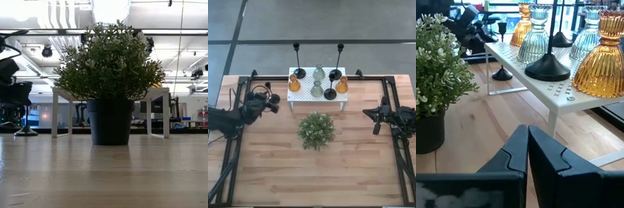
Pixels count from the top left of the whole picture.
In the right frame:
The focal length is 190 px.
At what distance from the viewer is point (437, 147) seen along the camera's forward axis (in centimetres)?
33.0

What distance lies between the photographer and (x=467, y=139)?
0.358 metres

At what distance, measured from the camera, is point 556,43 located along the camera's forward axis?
1.449 ft

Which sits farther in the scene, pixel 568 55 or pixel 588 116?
pixel 588 116

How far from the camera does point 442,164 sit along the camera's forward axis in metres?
0.303

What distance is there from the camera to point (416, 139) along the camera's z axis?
29.8 cm

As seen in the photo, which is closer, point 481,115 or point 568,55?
point 568,55

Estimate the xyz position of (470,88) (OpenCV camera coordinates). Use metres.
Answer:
(-0.071, -0.022, 0.271)

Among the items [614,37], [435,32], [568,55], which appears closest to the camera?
[614,37]

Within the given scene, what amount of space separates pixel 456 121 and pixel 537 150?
355 millimetres

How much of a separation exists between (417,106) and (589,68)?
21.3cm

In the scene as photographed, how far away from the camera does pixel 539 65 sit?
268mm

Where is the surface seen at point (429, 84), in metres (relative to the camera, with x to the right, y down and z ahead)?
(-0.112, -0.024, 0.229)

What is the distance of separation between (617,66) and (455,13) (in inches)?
18.48

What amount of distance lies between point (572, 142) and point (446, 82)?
251 mm

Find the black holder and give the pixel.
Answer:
(501, 73)

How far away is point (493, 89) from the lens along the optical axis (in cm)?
55.4

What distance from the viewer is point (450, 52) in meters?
0.242
